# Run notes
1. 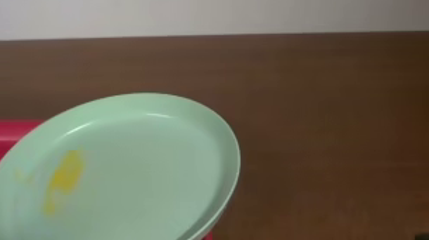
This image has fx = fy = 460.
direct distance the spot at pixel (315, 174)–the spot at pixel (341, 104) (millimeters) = 120
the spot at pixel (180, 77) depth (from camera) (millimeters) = 521
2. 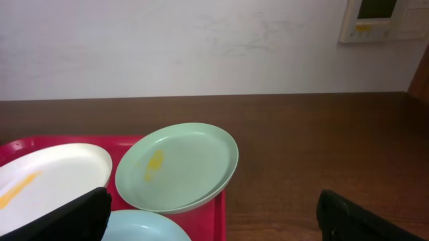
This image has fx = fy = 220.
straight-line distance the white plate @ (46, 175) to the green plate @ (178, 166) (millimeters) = 214
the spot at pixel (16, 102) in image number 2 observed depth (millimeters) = 619
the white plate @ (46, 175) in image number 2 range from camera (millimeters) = 347
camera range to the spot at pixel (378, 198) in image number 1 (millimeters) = 360
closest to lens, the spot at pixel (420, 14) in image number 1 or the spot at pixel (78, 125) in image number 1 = spot at pixel (78, 125) in image number 1
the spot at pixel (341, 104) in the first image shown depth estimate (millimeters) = 474
